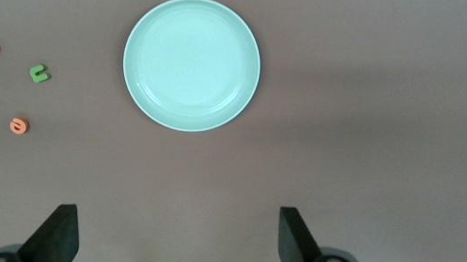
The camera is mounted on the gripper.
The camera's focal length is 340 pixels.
would 20 centimeters of forward travel leave the gripper short of the mint-green plate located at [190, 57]
Reply YES or NO.
YES
Is the mint-green plate on the gripper's line, within 4 centimeters? Reply YES or NO.
NO
